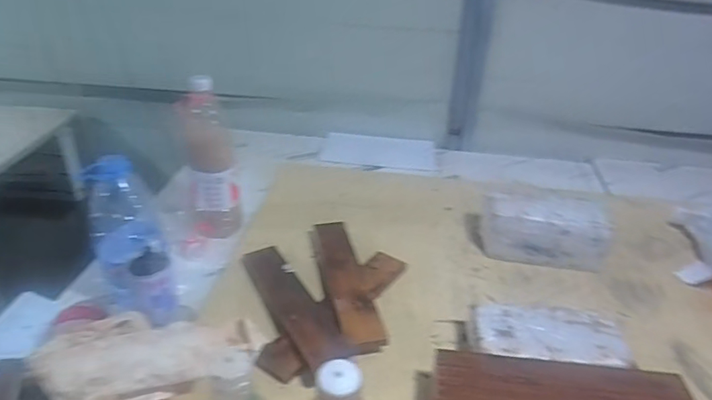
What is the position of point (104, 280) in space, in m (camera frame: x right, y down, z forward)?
(-0.411, 0.131, 0.831)

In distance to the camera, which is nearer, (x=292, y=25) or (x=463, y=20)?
(x=463, y=20)

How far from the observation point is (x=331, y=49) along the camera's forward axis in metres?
1.441

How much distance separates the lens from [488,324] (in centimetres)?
71.8

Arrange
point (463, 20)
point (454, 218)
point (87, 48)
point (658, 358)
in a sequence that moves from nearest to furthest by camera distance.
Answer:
1. point (658, 358)
2. point (454, 218)
3. point (463, 20)
4. point (87, 48)

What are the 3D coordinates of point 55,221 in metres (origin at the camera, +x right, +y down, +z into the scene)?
(-1.145, 0.081, 1.937)

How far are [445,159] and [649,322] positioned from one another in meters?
0.640

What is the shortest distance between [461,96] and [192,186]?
72.2 centimetres

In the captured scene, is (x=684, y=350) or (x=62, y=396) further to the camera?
(x=684, y=350)

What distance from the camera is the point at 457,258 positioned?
0.946 metres

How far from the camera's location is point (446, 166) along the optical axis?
1.332m

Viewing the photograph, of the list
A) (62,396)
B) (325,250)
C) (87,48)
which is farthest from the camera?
(87,48)

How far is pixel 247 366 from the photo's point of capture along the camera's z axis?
461 mm

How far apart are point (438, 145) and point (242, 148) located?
524 mm

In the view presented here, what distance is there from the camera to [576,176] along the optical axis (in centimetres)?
134.4

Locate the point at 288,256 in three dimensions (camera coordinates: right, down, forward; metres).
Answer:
(-0.123, 0.103, 0.924)

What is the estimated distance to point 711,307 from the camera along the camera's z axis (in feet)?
2.869

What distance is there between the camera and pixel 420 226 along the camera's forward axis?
1035mm

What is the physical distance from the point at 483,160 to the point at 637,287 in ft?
1.639

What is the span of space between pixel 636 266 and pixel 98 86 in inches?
55.00

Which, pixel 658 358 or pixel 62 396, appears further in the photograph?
pixel 658 358

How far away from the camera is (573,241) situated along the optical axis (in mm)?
918

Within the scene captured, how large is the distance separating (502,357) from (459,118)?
0.780 metres
